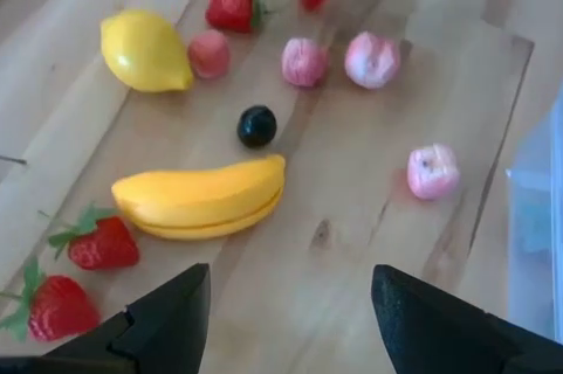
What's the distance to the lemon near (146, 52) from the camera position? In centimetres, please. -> 20.8 centimetres.
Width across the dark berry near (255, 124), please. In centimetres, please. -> 2.3 centimetres.
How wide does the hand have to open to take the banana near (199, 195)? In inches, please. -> 1.4 inches.
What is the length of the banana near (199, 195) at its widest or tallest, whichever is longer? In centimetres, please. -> 8.6 centimetres.
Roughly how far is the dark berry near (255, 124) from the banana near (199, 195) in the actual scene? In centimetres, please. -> 5.6 centimetres.
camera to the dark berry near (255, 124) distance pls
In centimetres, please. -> 21.6 centimetres.
